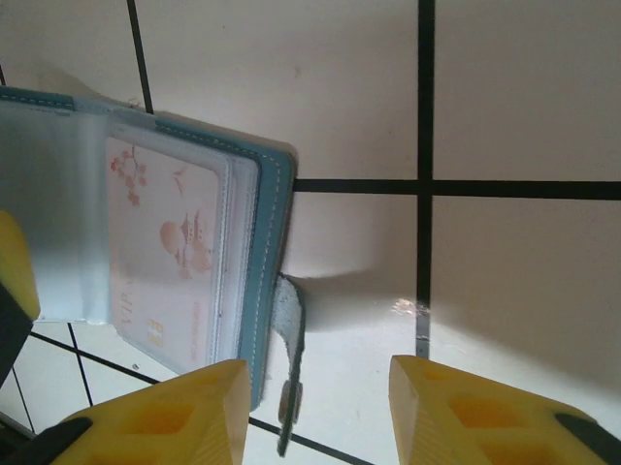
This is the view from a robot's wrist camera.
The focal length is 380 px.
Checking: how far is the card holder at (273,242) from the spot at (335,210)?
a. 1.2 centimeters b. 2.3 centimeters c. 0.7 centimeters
b. 2.3 centimeters
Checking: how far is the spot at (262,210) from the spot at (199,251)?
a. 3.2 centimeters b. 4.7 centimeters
a. 3.2 centimeters
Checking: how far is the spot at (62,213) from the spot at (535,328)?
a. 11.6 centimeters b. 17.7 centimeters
b. 17.7 centimeters
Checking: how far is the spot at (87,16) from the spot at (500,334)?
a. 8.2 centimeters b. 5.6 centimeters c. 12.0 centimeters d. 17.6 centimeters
d. 17.6 centimeters
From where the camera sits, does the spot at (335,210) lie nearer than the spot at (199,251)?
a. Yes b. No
a. Yes
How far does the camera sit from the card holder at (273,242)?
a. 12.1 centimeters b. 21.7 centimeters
a. 12.1 centimeters
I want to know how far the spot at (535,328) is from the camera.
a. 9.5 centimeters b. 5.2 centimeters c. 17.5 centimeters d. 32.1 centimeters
a. 9.5 centimeters
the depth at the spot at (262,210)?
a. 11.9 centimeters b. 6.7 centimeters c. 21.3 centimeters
a. 11.9 centimeters
